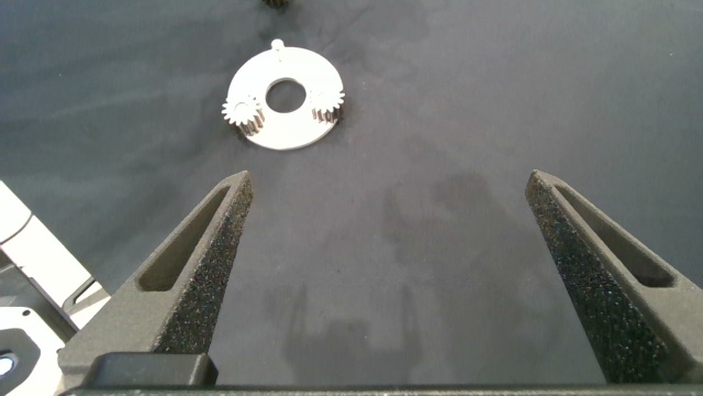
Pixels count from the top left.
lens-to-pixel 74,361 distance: 0.06 metres
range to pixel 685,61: 0.45 metres
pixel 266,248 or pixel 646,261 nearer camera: pixel 646,261
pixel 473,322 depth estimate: 0.36 metres
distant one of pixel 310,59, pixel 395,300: pixel 310,59
